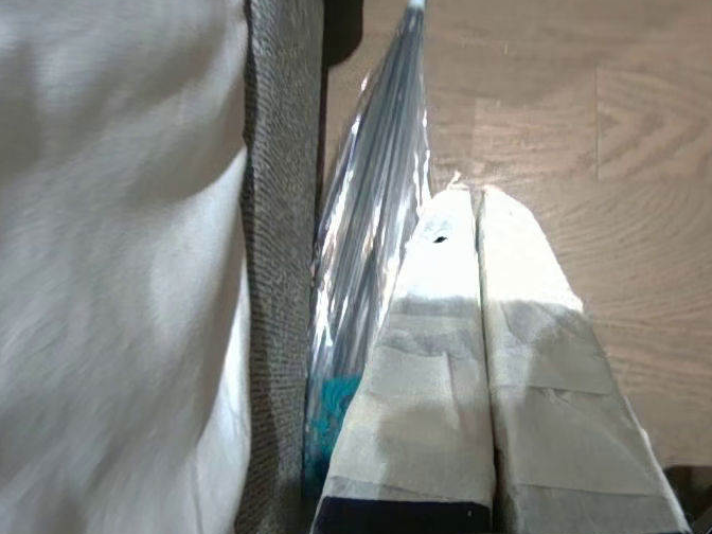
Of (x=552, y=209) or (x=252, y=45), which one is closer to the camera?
(x=252, y=45)

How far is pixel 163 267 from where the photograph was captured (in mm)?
232

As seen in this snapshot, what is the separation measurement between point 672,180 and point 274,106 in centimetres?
43.8

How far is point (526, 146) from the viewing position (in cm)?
65.2

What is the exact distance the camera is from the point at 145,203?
0.224m

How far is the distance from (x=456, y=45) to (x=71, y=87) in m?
0.554

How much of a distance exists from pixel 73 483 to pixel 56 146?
85 mm

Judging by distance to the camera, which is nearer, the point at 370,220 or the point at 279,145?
the point at 279,145

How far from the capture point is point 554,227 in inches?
25.37

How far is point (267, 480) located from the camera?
1.269 feet

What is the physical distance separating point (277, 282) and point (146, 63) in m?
0.199

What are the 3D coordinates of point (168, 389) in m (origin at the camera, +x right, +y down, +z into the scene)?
(-0.060, 0.040, 0.227)

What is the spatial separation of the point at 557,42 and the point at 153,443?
58.4 centimetres

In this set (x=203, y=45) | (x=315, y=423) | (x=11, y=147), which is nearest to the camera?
(x=11, y=147)

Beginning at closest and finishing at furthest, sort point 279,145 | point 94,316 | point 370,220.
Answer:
point 94,316, point 279,145, point 370,220

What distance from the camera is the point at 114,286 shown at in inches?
7.88

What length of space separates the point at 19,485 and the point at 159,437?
0.235 feet

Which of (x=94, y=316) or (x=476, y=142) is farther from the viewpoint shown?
(x=476, y=142)

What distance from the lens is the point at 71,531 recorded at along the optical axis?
0.183 metres

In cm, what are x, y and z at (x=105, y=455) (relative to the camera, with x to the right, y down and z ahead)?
(-6.9, 5.2, 19.6)

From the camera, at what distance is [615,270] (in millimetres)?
630

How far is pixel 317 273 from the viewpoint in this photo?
604 mm

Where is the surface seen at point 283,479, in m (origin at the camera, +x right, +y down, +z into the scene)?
(-0.045, 0.133, 0.435)
